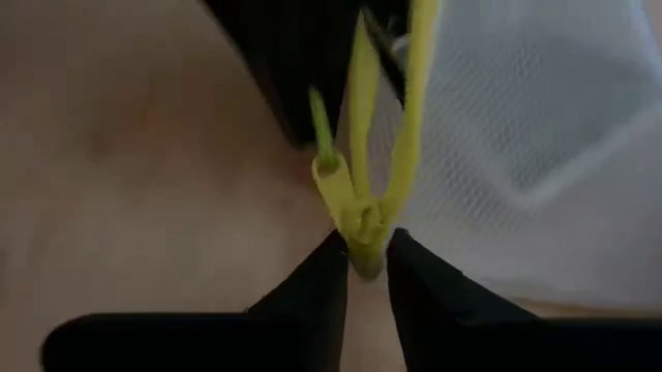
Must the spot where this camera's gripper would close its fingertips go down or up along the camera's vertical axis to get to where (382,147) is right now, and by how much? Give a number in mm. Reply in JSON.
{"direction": "up", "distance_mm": 36}

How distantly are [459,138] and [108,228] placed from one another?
15.0cm

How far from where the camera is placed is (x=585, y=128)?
0.563 ft

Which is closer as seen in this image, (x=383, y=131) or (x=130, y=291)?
(x=130, y=291)

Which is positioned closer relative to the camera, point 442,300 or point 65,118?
point 442,300

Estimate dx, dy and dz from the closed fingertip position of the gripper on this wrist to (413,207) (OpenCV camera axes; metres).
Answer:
(0.025, -0.010, 0.037)

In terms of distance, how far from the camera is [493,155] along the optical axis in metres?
0.160

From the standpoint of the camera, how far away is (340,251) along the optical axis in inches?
3.44

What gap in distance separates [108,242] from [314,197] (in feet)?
0.246

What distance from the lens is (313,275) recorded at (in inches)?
2.86

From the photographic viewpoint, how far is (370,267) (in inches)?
4.07

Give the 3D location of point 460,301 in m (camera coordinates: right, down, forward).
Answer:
(0.024, 0.021, 0.062)

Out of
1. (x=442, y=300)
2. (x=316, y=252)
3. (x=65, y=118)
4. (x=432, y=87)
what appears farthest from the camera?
(x=432, y=87)

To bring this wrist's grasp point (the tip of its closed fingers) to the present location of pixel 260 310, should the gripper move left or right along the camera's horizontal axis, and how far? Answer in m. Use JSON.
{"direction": "left", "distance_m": 0.023}

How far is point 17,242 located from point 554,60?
25.1 centimetres

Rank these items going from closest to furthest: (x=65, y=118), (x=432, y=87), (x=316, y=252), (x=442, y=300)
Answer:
(x=442, y=300)
(x=316, y=252)
(x=65, y=118)
(x=432, y=87)

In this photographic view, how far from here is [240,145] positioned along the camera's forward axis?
0.141 meters

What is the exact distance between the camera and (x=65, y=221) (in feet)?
0.367

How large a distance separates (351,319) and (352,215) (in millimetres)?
45

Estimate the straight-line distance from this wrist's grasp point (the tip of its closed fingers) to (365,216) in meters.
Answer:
0.013

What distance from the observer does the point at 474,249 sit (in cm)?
14.4

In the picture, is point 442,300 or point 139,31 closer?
point 442,300

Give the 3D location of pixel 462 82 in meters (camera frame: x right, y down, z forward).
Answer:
(0.067, -0.054, 0.171)

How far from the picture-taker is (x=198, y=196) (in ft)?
0.416

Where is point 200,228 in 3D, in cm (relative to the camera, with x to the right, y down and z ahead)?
(-4.8, 1.5, 12.2)

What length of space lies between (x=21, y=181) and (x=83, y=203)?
21mm

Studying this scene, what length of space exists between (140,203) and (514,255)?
15.3cm
